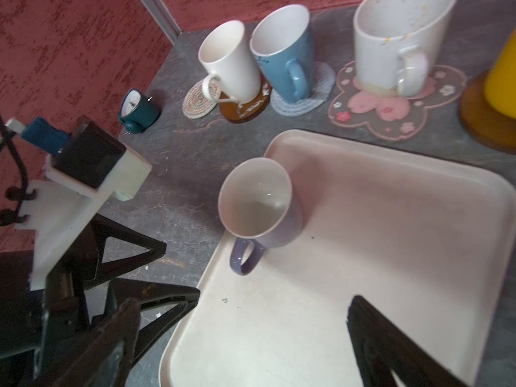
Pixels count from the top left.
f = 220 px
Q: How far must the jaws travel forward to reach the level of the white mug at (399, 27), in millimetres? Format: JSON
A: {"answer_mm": 276}
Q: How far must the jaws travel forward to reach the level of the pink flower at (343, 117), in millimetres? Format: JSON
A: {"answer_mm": 270}
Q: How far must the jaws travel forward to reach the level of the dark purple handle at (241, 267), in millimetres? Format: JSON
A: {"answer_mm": 120}
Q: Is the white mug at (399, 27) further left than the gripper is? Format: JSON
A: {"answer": false}
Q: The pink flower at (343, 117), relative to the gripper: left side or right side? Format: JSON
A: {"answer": "right"}
